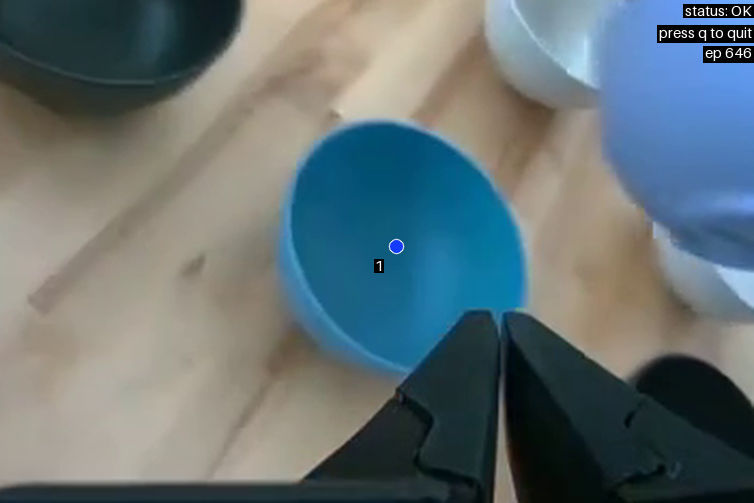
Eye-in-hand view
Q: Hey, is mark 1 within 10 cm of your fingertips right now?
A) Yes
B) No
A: B)
